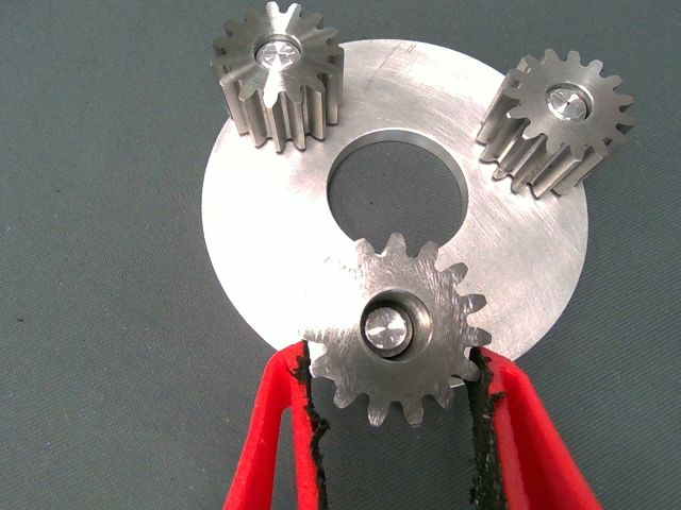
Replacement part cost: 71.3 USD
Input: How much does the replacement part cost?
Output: The replacement part costs 71.3 USD.
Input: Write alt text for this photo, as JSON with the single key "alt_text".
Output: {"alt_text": "A gripper holds a toothed metal gear over a round metal plate with a central hole, with two more gears mounted on the plate."}
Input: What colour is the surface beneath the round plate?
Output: Dark grey
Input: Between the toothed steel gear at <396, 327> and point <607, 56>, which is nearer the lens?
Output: The toothed steel gear at <396, 327>.
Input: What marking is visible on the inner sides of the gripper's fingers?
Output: Ragged black patches
